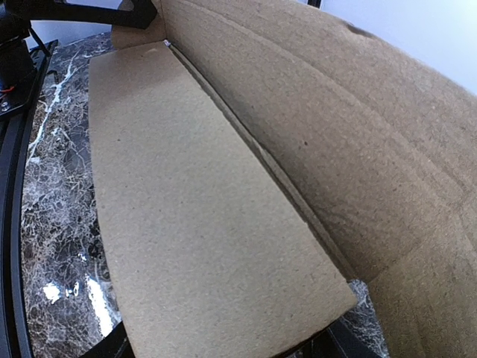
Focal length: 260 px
Operator: Determine how far the end effector tips are from the cardboard seen at x=220, y=272. Measure in cm. Answer in a sentence.
Robot: The cardboard seen at x=220, y=272 sits 4.4 centimetres from the gripper's fingertips.
